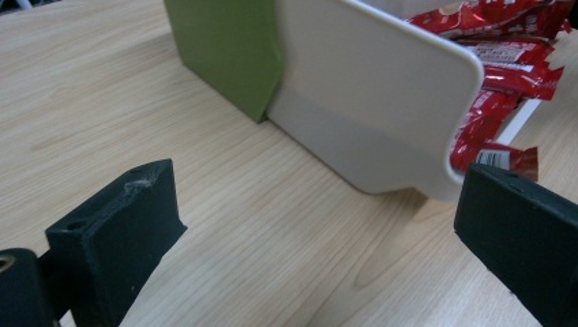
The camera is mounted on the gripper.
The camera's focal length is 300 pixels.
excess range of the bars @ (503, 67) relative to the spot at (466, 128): 2.0 centimeters
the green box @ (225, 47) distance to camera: 20.8 centimeters
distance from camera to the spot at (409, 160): 14.7 centimeters
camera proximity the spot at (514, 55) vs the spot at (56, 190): The spot at (514, 55)
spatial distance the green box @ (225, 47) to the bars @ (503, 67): 16.9 centimeters
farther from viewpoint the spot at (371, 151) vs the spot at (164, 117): The spot at (164, 117)
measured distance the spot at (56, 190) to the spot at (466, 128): 24.6 centimeters
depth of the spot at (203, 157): 21.6 centimeters
